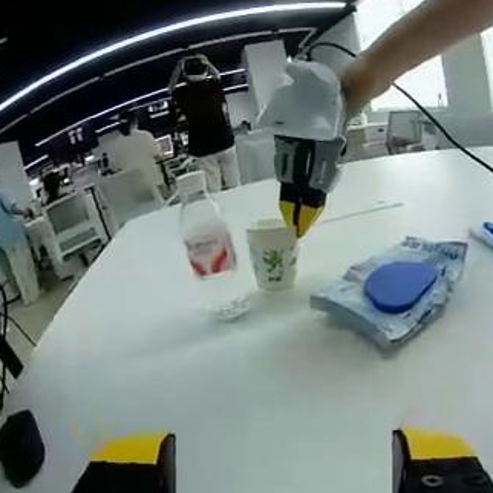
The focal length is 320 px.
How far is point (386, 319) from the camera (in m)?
0.318
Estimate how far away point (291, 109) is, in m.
0.250
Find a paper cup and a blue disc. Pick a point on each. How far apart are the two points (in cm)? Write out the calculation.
Paper cup: pixel (271, 241), depth: about 37.9 cm
Blue disc: pixel (394, 287), depth: about 35.6 cm
Difference across the image: about 15.1 cm
Depth difference = 37.9 - 35.6 = 2.3 cm
Straight-line distance = sqrt(difference across the image^2 + depth difference^2) = sqrt(15.1^2 + 2.3^2) = 15.3 cm
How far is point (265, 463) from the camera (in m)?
0.215
